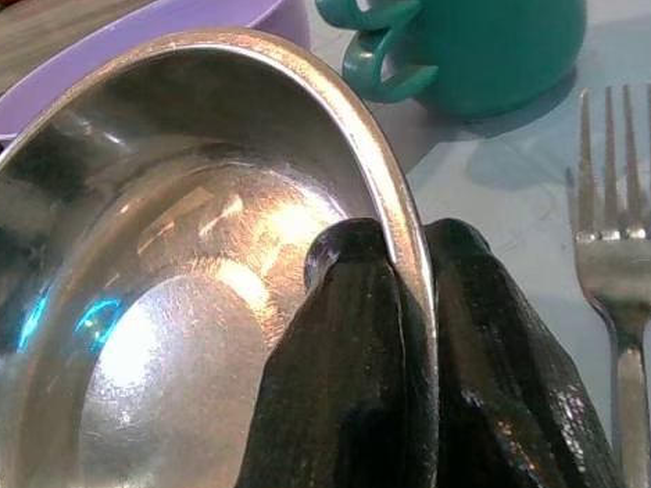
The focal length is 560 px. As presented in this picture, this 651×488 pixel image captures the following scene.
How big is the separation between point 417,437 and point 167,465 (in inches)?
3.52

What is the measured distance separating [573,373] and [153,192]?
0.134m

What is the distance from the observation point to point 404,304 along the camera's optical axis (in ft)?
0.247

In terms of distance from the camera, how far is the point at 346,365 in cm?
6.3

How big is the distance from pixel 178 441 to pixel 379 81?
0.110m

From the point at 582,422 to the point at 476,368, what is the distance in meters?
0.012

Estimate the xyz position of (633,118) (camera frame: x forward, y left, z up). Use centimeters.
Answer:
(17.4, -9.9, 4.0)

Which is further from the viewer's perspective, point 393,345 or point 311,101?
point 311,101

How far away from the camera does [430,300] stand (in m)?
0.074

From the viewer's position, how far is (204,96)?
13.8 cm

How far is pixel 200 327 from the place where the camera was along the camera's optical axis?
0.147 m

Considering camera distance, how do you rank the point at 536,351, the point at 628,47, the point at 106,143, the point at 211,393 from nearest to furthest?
the point at 536,351, the point at 211,393, the point at 106,143, the point at 628,47

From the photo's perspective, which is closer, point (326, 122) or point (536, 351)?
point (536, 351)

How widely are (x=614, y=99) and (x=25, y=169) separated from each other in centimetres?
18.7

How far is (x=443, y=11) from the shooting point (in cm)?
16.0

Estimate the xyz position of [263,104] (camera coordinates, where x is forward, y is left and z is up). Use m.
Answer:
(0.128, 0.014, 0.032)

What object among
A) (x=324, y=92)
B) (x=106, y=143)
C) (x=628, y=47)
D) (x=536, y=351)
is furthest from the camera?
(x=628, y=47)

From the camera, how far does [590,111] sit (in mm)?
185

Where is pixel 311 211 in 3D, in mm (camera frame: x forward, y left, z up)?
(136, 3, 8)

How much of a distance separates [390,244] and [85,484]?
0.384 feet

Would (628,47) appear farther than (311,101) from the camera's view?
Yes

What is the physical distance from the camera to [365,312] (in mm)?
68

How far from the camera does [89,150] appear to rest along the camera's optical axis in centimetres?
16.2
